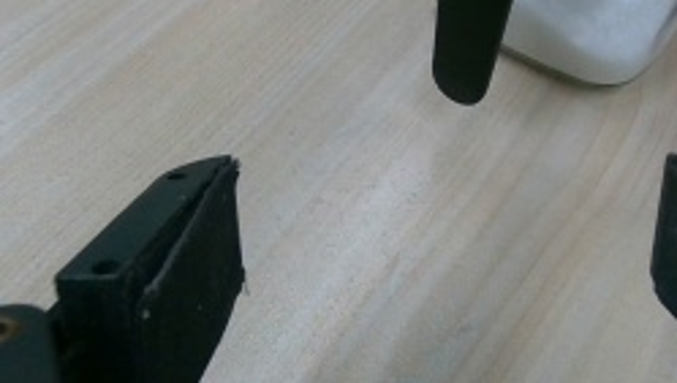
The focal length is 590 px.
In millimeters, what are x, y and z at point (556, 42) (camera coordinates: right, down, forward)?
(62, -43, 161)

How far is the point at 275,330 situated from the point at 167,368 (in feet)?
0.238

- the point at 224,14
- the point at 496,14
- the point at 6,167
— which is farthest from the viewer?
the point at 224,14

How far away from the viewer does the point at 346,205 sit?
0.159 m

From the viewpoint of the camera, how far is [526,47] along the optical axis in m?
0.167

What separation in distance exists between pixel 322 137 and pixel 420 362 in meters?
0.068

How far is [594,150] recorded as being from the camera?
0.160 metres

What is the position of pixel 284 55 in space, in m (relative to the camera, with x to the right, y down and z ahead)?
(-0.017, -0.043, 0.186)

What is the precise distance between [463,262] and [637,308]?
4.3 cm

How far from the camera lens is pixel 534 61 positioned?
0.176 meters

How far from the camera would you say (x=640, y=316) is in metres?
0.137

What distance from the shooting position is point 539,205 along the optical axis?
0.154m

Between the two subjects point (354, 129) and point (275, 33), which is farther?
point (275, 33)

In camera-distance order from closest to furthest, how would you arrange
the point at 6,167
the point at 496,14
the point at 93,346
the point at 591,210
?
the point at 93,346, the point at 496,14, the point at 591,210, the point at 6,167

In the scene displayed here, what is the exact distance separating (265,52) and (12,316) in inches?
5.18

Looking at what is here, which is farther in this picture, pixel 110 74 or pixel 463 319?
pixel 110 74

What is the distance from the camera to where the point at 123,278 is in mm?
67

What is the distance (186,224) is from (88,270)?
0.049 feet

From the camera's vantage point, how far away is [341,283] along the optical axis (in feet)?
0.488

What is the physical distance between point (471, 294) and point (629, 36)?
0.083 metres

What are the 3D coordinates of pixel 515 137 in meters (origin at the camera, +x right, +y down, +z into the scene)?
(0.051, -0.016, 0.164)

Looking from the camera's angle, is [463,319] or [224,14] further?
[224,14]

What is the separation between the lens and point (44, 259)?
16.0cm
